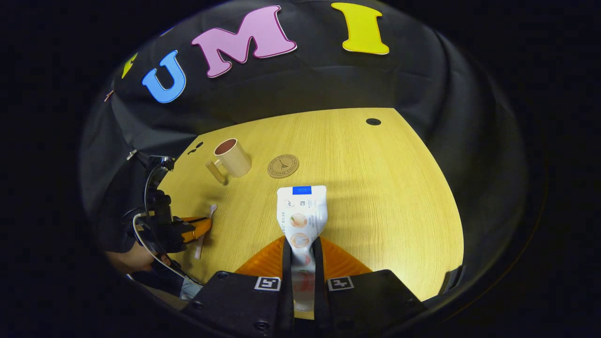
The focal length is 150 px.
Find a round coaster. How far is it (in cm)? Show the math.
Position in the image: (282, 167)
Edges: (267, 169), (298, 163)
Apparent size = sqrt((298 - 267)^2 + (169 - 163)^2) = 32 px
Physical size ≈ 8.5 cm
Distance from the camera = focal length * physical size / apparent size = 150 * 8.5 / 32 = 39.8 cm
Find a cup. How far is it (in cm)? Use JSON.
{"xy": [232, 157], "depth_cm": 36.9}
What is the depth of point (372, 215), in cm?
25.1
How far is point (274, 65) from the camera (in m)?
0.395
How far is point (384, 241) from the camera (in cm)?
20.8
